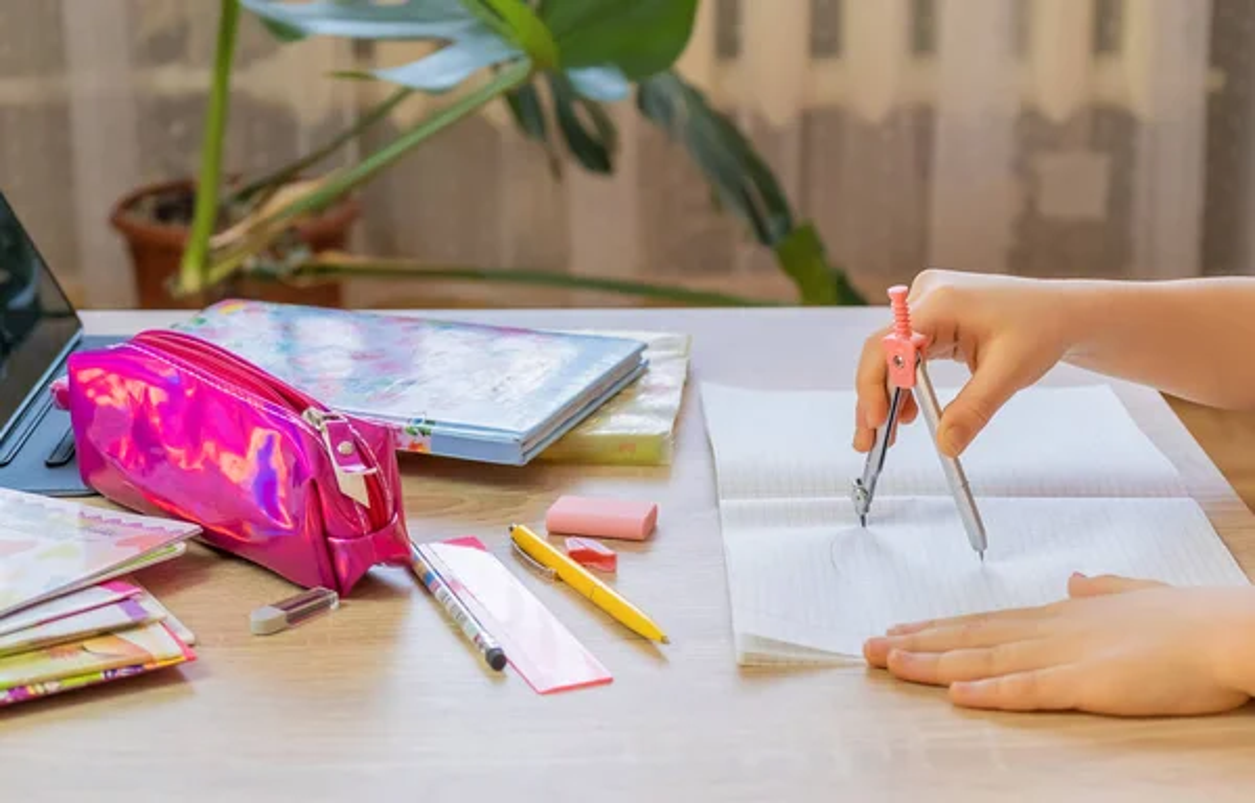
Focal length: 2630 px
| the blue spiral notebook seen at (431, 373) length estimate | 8.7 in |
| the blue spiral notebook seen at (431, 373) distance from viewpoint | 49.6 in |
| the pink ruler z distance from camera | 40.8 in |
| camera range to the holographic pink pencil case seen at (235, 456) | 42.7 in |
